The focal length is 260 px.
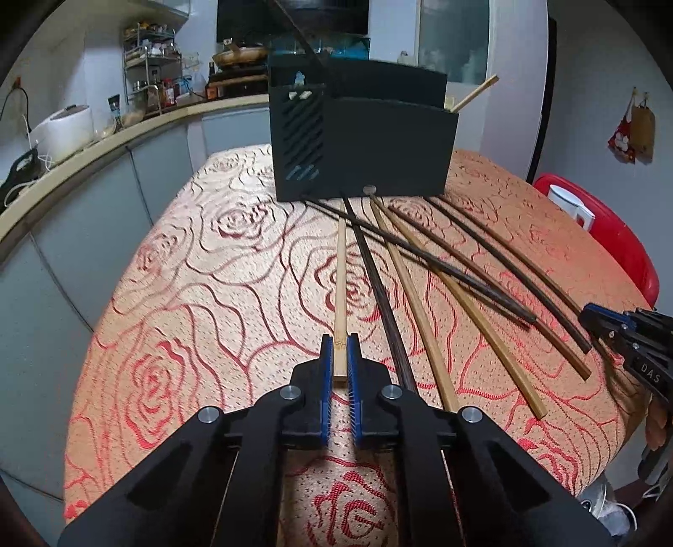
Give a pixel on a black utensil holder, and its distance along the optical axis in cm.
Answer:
(361, 142), 24.0 cm

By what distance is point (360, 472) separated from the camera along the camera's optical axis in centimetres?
9.2

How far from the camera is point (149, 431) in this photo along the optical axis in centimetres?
9.3

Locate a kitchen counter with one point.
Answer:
[105,146]

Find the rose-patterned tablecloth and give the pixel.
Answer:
(210,294)

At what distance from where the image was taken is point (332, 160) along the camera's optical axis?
0.25m

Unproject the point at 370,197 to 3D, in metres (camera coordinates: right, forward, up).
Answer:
(0.040, 0.285, 0.093)

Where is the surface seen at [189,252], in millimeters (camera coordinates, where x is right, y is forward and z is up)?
(-131, 206, 24)

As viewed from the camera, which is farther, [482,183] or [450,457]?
[482,183]

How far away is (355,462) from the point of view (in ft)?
0.31

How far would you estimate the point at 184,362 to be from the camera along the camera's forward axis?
0.420ft

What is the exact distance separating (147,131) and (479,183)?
940mm

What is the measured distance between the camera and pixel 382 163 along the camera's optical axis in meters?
0.26

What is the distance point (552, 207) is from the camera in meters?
0.34

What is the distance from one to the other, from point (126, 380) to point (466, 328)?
22.0cm

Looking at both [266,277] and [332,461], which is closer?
[332,461]

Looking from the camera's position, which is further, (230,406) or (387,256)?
(387,256)

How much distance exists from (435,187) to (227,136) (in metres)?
1.01

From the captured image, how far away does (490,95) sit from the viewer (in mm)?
651

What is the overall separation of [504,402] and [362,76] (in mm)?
321

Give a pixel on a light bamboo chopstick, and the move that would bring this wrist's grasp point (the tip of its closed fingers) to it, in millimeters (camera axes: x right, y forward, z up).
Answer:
(340, 277), offset (4, 54, 36)
